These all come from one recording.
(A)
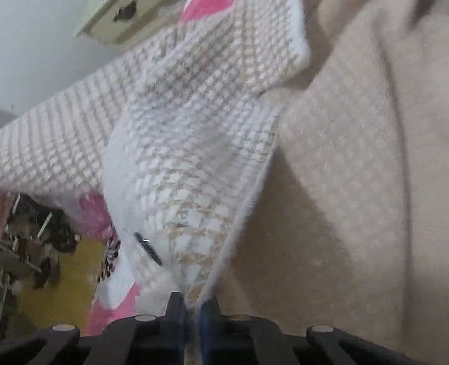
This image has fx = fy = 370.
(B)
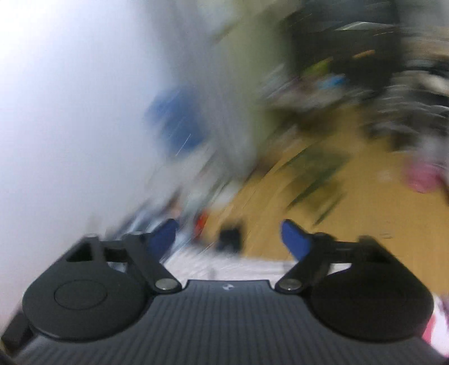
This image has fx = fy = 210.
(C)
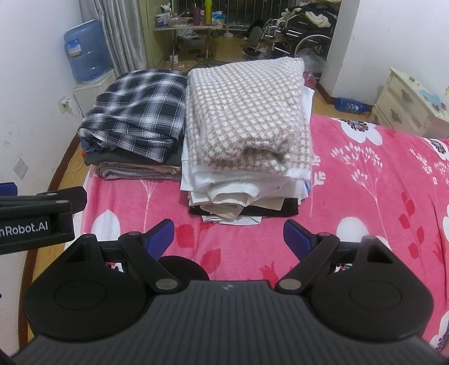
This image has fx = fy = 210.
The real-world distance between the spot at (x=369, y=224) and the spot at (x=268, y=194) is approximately 27.5 cm.
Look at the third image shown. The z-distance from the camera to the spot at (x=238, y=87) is 32.0 cm.
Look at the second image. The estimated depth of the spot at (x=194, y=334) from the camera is 4.2 cm.
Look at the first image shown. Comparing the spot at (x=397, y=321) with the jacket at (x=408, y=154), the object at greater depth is the jacket at (x=408, y=154).
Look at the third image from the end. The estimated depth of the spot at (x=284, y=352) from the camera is 7.7 cm.
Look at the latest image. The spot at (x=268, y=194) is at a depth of 34.8 cm.
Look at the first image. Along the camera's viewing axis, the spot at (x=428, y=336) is 16.5 cm out.
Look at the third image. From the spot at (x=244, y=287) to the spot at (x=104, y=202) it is 44.6 cm.
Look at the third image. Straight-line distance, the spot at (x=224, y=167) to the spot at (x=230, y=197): 6.3 cm.
